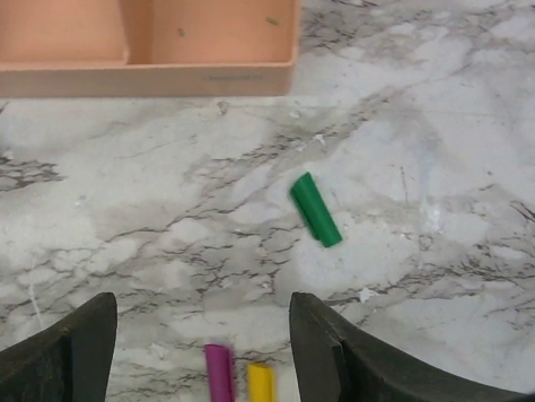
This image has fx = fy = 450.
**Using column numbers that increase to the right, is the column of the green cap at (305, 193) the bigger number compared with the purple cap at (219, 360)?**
yes

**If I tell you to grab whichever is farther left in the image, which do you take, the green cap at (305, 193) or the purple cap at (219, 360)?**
the purple cap

